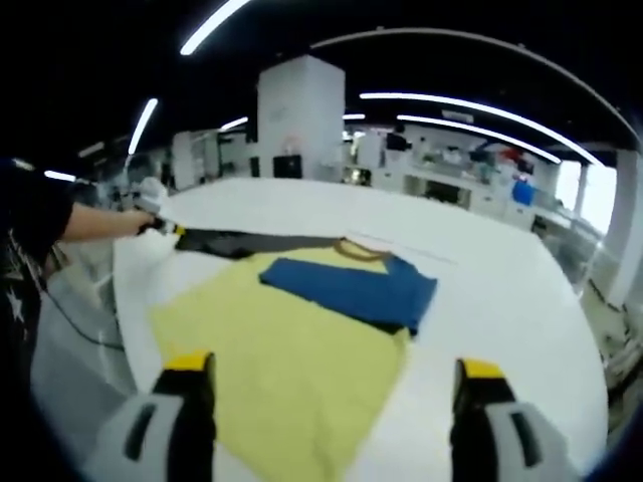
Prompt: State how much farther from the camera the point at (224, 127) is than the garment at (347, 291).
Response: about 4087mm

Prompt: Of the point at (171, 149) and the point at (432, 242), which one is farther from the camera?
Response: the point at (171, 149)

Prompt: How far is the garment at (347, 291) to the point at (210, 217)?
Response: about 647mm

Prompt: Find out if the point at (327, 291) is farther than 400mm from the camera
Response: no

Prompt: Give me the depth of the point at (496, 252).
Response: about 483mm

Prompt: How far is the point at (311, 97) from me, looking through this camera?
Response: about 2289mm

